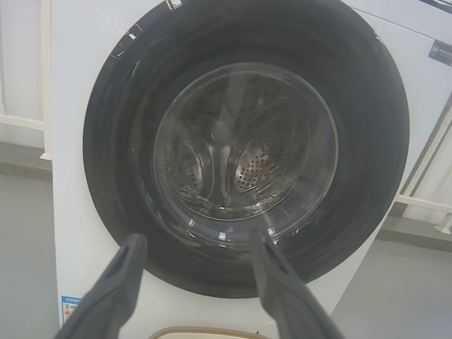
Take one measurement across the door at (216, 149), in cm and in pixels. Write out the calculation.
True span ~ 43.8 cm
Edge pixels: (83, 149), (407, 149)
Span in the image = 407 - 83 = 324 px
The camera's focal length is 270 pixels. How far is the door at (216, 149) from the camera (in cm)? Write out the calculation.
Distance from the camera = focal length * true span / span in the image = 270 * 43.8 / 324 = 36.5 cm
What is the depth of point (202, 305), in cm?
51.8
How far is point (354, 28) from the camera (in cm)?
30.3
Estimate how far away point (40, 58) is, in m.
0.987
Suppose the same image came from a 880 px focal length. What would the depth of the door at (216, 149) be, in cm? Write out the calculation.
Distance from the camera = focal length * true span / span in the image = 880 * 43.8 / 324 = 119.0 cm
